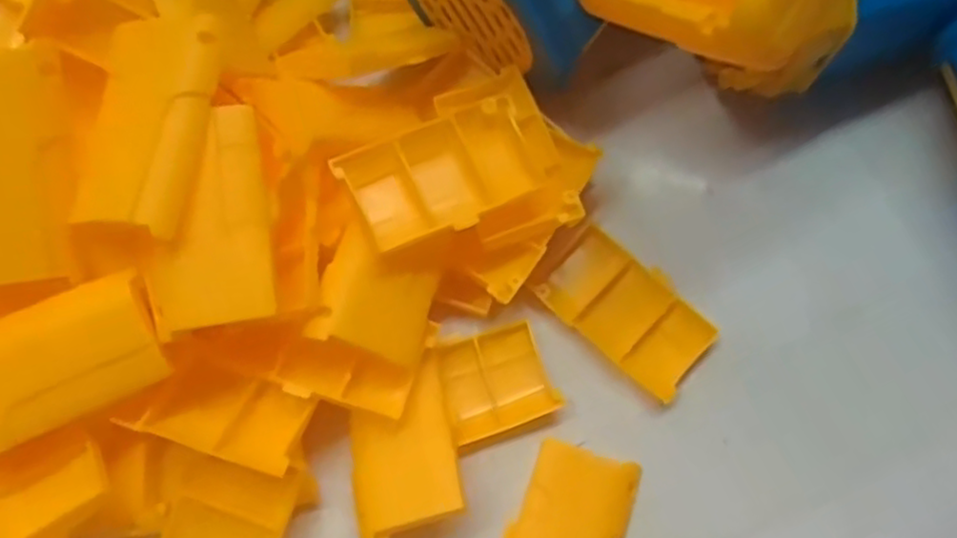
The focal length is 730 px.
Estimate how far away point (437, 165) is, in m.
0.23
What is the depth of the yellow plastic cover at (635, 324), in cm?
26.9
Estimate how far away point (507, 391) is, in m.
0.25
